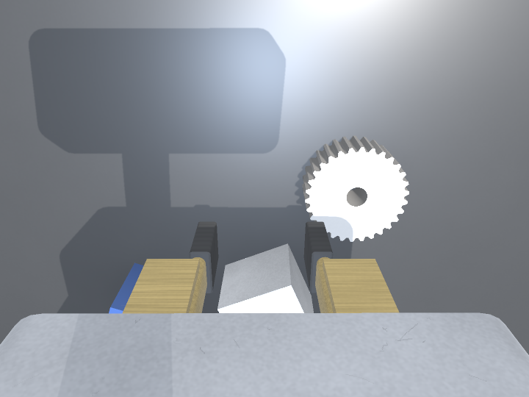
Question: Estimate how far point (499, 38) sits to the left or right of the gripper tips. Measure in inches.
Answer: 3.1 in to the right

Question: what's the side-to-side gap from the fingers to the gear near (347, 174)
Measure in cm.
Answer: 3.0 cm to the right

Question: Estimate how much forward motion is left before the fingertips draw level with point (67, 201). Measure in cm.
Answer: 2.8 cm

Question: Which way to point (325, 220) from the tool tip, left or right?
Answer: right

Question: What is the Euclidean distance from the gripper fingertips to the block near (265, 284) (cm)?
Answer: 2.1 cm

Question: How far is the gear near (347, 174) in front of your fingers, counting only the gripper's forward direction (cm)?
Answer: 1.1 cm

